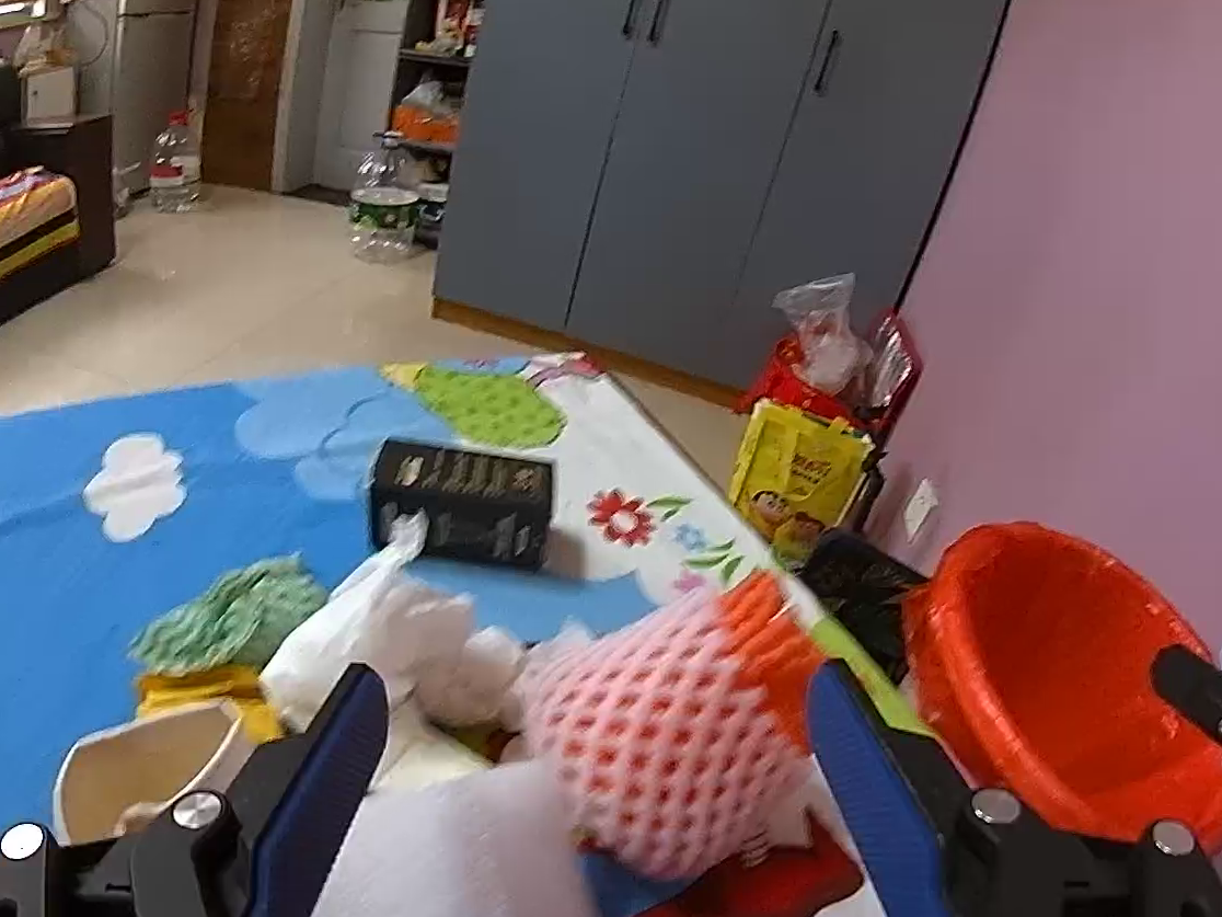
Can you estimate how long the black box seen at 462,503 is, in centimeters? 8.4 centimeters
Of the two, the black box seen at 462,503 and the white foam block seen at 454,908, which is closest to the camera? The white foam block
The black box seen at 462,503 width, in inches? 2.1 inches
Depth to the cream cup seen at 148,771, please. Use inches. 5.0 inches
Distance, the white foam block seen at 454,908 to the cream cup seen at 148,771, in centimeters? 8.2 centimeters
